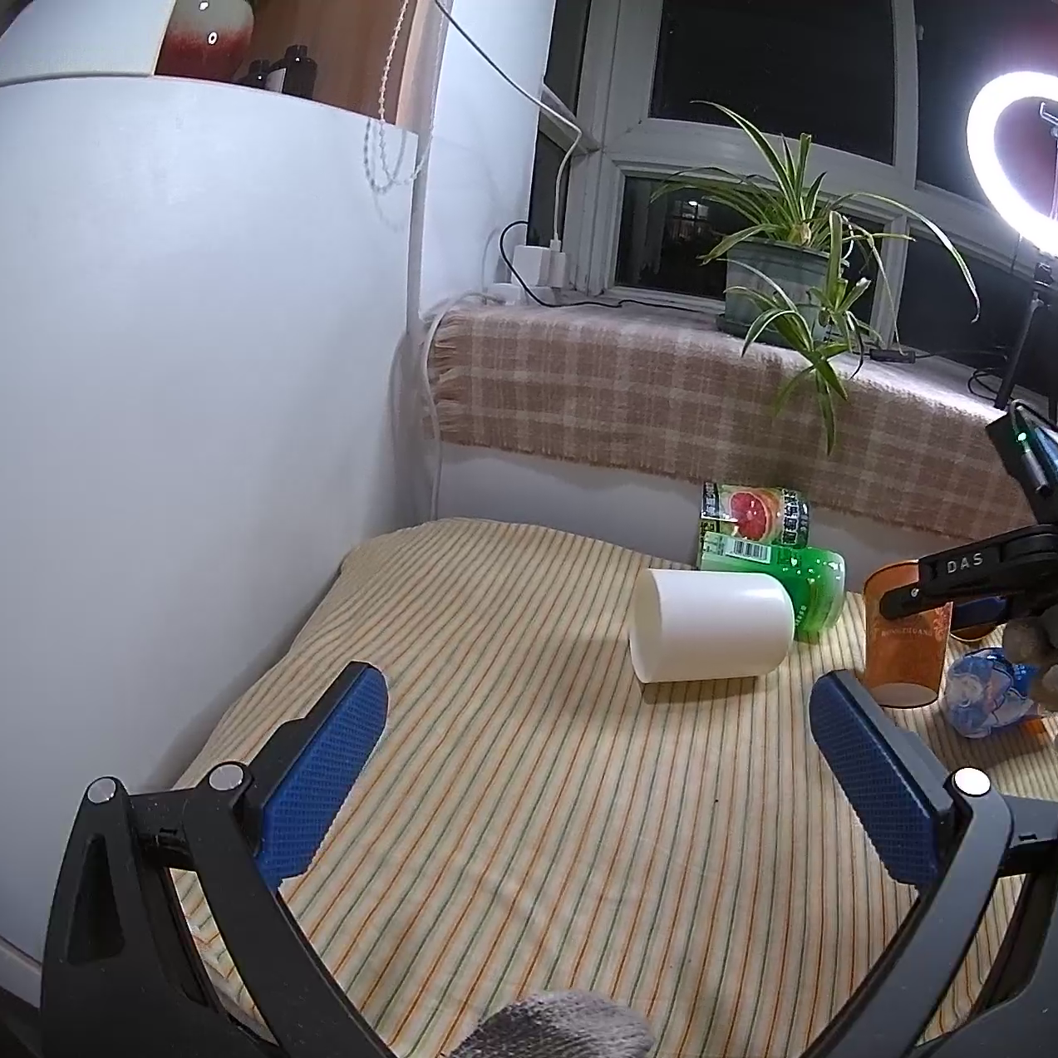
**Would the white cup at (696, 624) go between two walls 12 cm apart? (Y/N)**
Y.

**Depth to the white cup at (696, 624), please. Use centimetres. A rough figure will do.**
About 29 cm.

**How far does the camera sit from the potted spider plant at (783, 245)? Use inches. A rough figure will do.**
About 18 in.

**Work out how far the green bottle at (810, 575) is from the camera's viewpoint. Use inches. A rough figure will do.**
About 14 in.

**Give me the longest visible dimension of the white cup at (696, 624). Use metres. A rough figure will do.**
About 0.11 m.

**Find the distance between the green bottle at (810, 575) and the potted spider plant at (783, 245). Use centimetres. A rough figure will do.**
About 35 cm.

